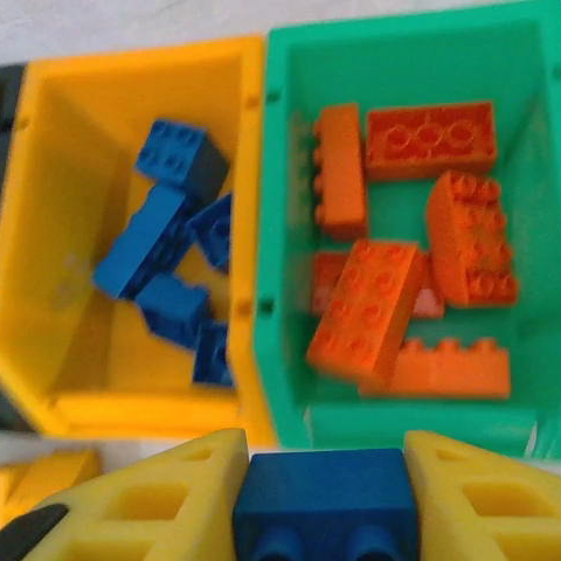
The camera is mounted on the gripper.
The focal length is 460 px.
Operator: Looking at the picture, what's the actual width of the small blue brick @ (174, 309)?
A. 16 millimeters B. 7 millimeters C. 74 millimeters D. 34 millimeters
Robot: D
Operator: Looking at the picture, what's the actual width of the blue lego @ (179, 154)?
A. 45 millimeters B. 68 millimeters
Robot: A
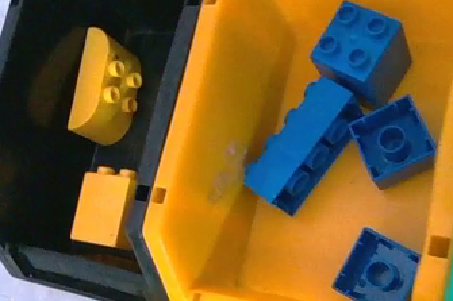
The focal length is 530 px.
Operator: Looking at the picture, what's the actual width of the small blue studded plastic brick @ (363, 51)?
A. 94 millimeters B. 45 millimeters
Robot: B
